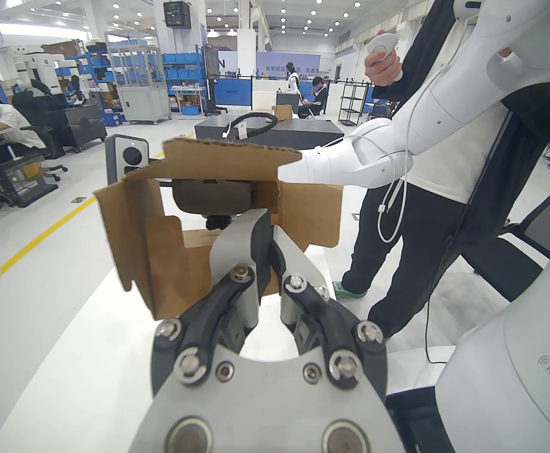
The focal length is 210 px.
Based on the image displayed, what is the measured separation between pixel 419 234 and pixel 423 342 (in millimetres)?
798

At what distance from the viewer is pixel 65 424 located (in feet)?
0.927

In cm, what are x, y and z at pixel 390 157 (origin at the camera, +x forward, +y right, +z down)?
(34.4, 20.8, -12.3)

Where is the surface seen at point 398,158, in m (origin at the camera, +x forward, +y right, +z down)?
(0.344, 0.222, -0.122)

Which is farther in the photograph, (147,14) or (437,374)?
(147,14)

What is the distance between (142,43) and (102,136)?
2.627 meters

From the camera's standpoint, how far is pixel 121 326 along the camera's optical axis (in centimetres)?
42.5

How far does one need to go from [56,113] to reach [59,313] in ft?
11.243

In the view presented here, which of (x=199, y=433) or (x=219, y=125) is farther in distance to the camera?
(x=219, y=125)

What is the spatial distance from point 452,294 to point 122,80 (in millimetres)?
6825

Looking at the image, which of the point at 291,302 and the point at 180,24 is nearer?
the point at 291,302

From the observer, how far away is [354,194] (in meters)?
2.493

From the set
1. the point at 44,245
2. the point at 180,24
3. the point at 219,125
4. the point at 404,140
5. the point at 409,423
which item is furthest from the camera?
the point at 180,24

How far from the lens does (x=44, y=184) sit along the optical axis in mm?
2174

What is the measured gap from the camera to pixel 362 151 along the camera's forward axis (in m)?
0.357

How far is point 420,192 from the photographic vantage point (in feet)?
1.917

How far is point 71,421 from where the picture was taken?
0.287m

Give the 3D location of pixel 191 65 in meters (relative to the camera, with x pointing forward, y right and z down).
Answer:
(5.185, -2.017, -4.306)

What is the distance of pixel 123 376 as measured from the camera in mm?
352

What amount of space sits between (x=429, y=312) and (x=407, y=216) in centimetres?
94.3

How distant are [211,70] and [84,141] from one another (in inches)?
157.53

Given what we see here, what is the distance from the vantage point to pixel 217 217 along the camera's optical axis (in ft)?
0.613

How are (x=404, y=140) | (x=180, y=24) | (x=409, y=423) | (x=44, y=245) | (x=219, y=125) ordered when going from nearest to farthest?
(x=404, y=140) < (x=409, y=423) < (x=219, y=125) < (x=44, y=245) < (x=180, y=24)
